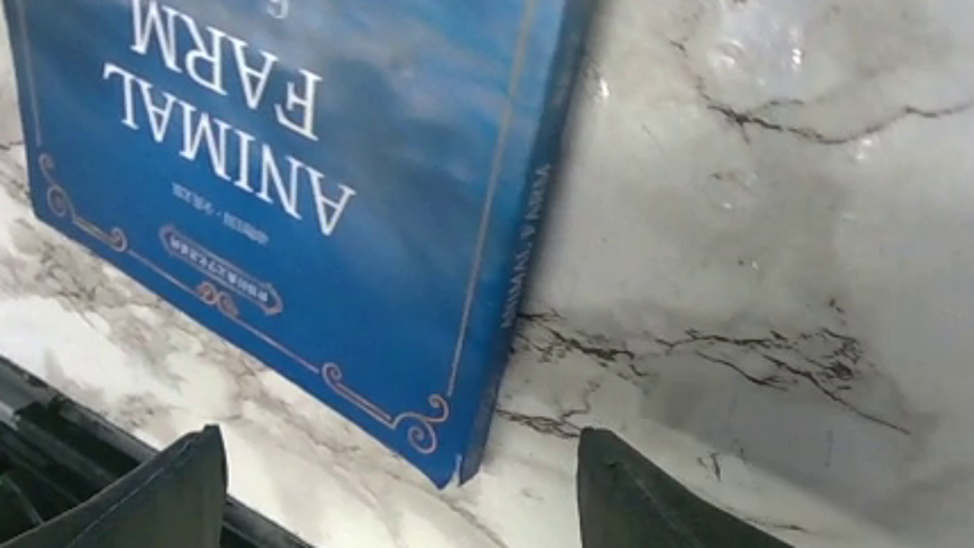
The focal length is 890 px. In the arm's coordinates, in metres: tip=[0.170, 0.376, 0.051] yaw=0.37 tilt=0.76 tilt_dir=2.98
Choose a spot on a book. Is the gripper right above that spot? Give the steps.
Book: at (297, 7)
Where the gripper would land: (505, 376)
Gap right in the image ≈ -0.041 m
Gap up in the image ≈ 0.065 m
Image right, in the arm's axes = (cos(yaw), sin(yaw)) = (cos(0.37), sin(0.37)) = (0.932, 0.362)
Image up, in the arm's axes = (-sin(yaw), cos(yaw)) = (-0.362, 0.932)
Move = gap right × image right + gap up × image up = -0.041 × (0.932, 0.362) + 0.065 × (-0.362, 0.932) = (-0.062, 0.046) m
New position = tip + move = (0.170, 0.376) + (-0.062, 0.046) = (0.108, 0.422) m
Length of the move = √((-0.062)² + 0.046²) = 0.077 m
Lined up (within 0.02 m)? 0.077 ≥ 0.02, so no
